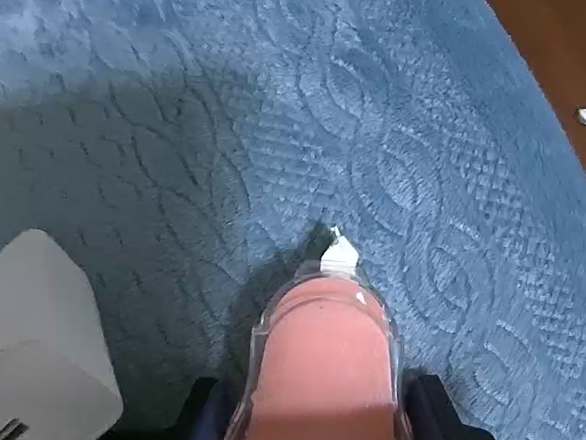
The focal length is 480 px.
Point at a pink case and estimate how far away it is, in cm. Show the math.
Location: (324, 415)
Edges: (237, 409), (399, 381)
Size in pixels = sqrt((399 - 237)^2 + (409 - 381)^2) = 164 px
Real size ≈ 3.5 cm
Distance from the camera = focal length * real size / size in pixels = 480 * 3.5 / 164 = 10.2 cm
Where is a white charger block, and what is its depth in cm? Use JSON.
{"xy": [4, 377], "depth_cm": 7.3}
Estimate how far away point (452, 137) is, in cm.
11.9
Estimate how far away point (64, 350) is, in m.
0.079
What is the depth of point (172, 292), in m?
0.123
